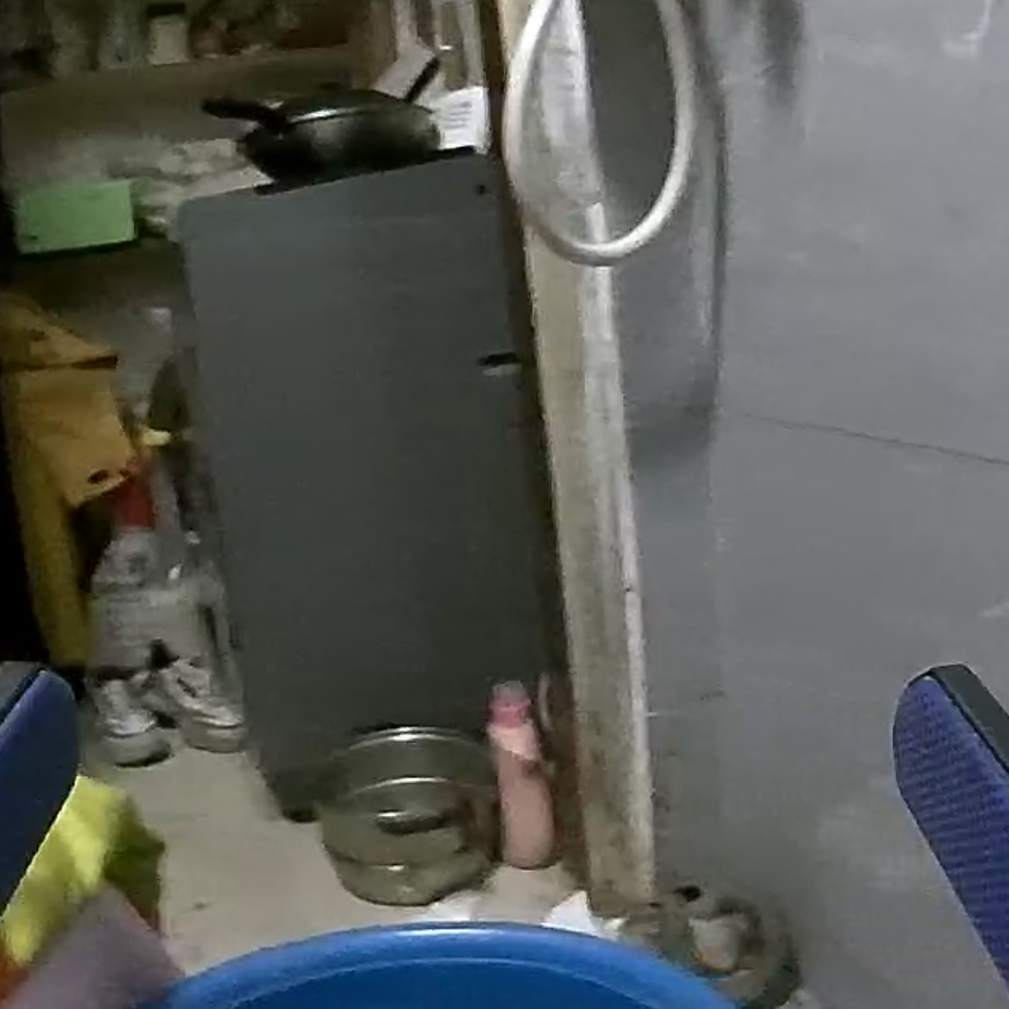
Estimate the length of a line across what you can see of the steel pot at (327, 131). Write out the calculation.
Physical span ≈ 28.7 cm
Edges: (243, 140), (435, 129)
Apparent span = √((435 - 243)² + (140 - 129)²) = 192 px
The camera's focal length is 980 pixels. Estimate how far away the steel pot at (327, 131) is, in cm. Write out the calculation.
Distance from the camera = focal length · physical span / apparent span = 980 · 28.7 / 192 = 146.5 cm
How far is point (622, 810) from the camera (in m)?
0.939
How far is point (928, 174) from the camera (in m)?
0.562
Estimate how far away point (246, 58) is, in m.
1.988
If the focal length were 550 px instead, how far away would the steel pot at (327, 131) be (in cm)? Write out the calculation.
Distance from the camera = focal length · physical span / apparent span = 550 · 28.7 / 192 = 82.2 cm
